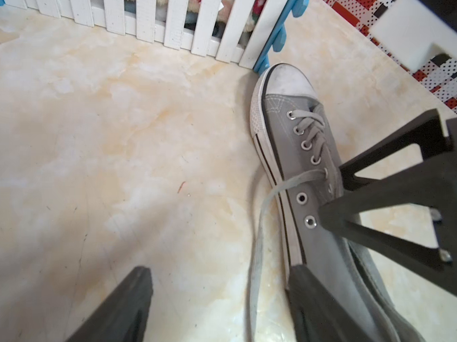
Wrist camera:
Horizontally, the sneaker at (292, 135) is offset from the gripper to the right.
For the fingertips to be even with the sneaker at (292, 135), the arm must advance 14 cm.
